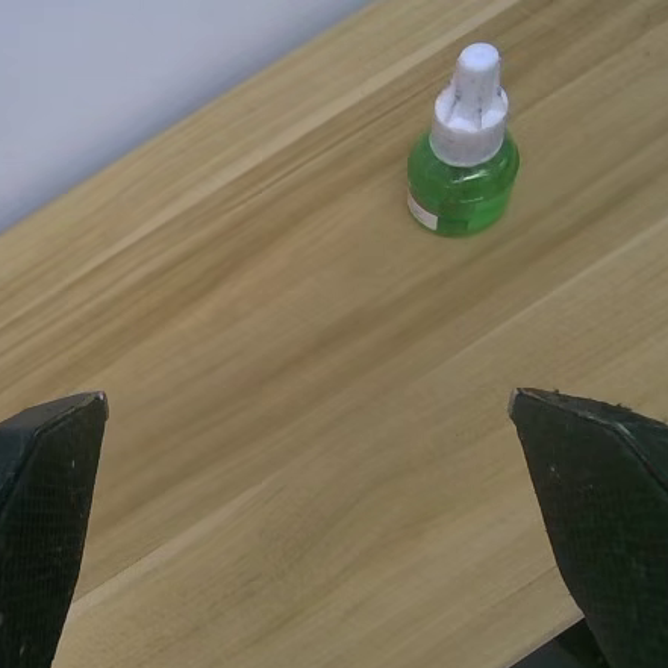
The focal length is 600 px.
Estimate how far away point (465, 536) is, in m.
0.214
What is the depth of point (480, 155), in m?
0.212
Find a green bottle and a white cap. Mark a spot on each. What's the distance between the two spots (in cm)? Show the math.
Green bottle: at (462, 167), depth: about 21.7 cm
White cap: at (468, 127), depth: about 20.2 cm
Difference in the image plane: about 0.9 cm
Depth difference = 21.7 - 20.2 = 1.5 cm
Total distance = sqrt(difference in the image plane^2 + depth difference^2) = sqrt(0.9^2 + 1.5^2) = 1.7 cm
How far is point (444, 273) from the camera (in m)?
0.255
